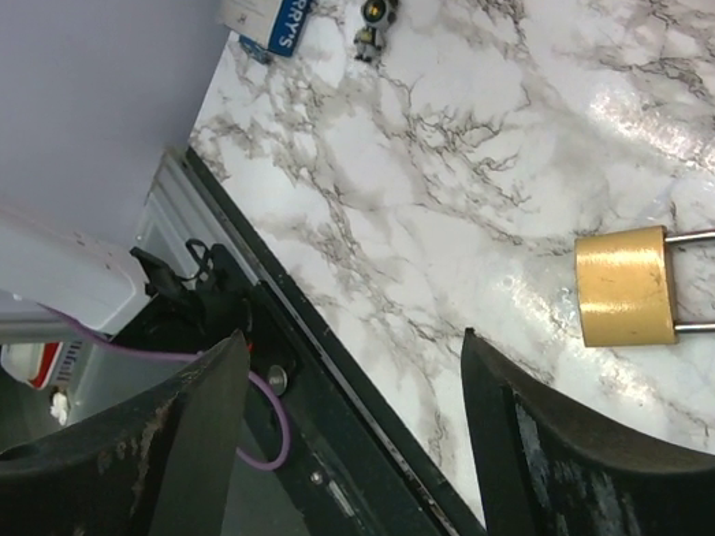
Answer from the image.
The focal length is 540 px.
In this picture, how far from the camera is point <85, 252> in cm? Return JSON.
=> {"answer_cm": 40.9}
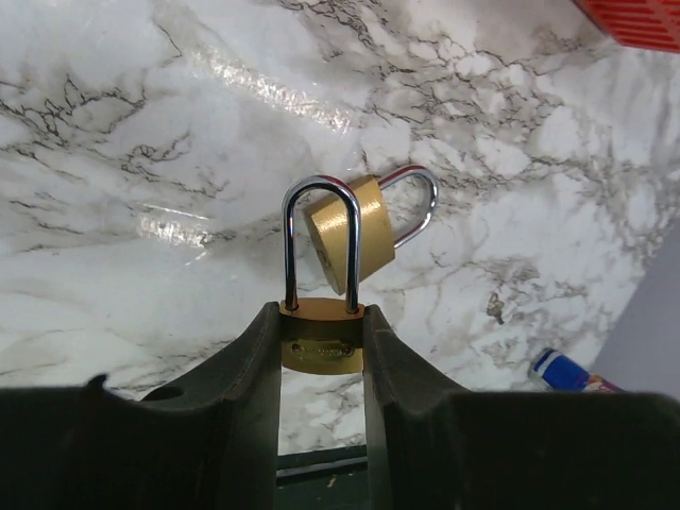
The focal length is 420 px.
In this picture, how far from the camera is point <273, 426> in cm? Return JSON.
=> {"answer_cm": 11.1}
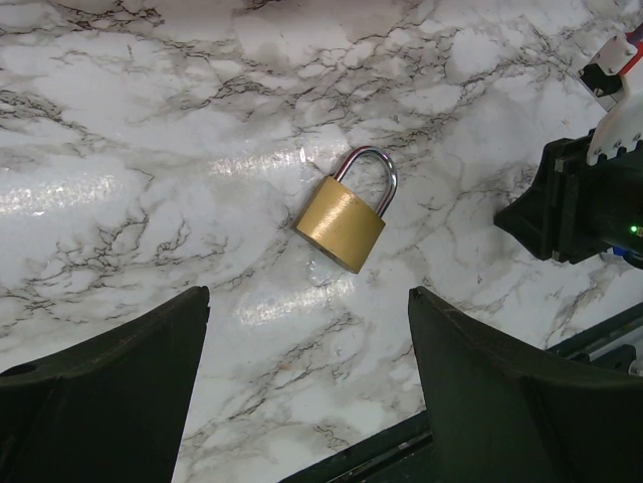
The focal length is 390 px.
In this picture, how far from the camera is point <211, 325> in cm? Return JSON.
=> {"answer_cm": 28.4}
